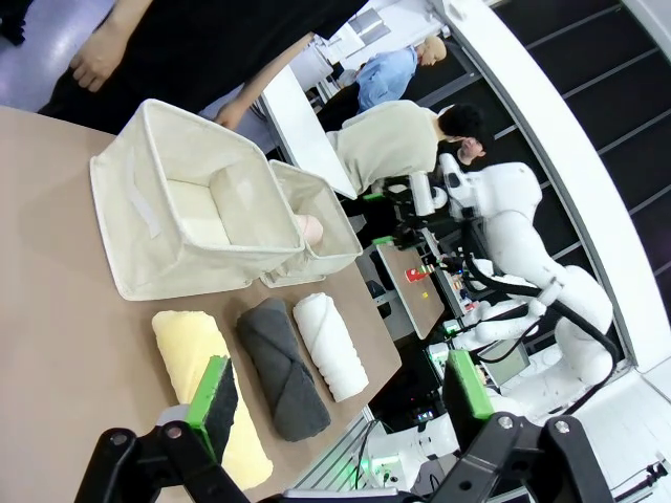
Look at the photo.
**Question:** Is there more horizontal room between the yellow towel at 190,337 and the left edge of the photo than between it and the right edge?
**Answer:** no

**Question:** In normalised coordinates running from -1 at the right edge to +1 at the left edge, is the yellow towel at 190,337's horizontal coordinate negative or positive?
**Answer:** positive

